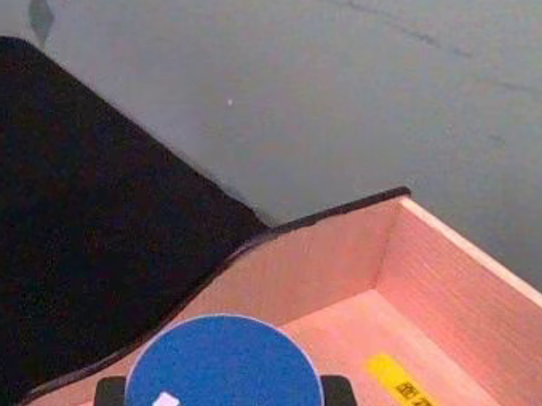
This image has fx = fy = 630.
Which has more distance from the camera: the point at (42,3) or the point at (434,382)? point at (42,3)
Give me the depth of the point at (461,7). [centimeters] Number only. 31.8
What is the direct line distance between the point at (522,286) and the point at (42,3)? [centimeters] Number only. 61.9
